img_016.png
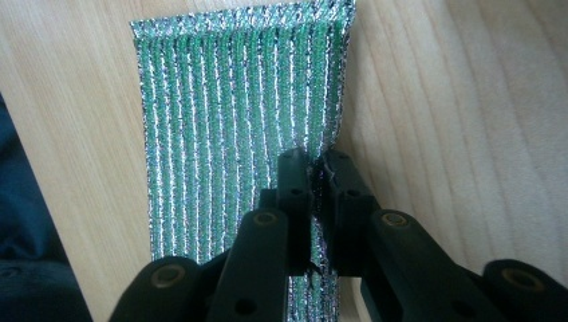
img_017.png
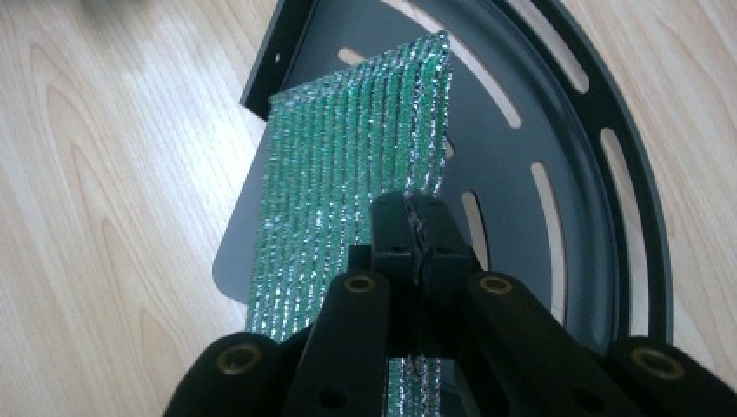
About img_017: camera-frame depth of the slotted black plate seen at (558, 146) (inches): 7.9
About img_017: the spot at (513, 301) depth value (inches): 2.6
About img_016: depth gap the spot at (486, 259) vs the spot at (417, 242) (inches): 1.8
